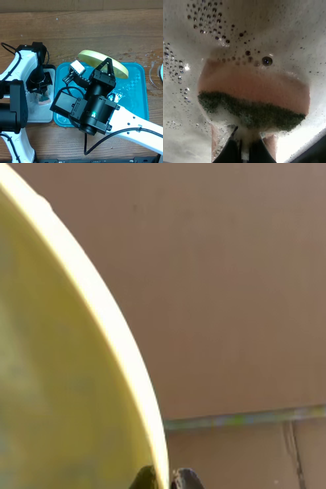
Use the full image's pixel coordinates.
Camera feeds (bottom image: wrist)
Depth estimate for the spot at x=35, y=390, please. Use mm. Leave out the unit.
117
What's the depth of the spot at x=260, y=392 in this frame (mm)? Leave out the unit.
629
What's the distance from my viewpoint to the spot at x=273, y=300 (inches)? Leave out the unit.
20.3
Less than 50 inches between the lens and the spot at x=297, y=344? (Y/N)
Y.
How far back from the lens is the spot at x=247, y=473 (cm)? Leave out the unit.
64.7
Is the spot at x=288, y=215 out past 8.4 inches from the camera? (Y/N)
Y.
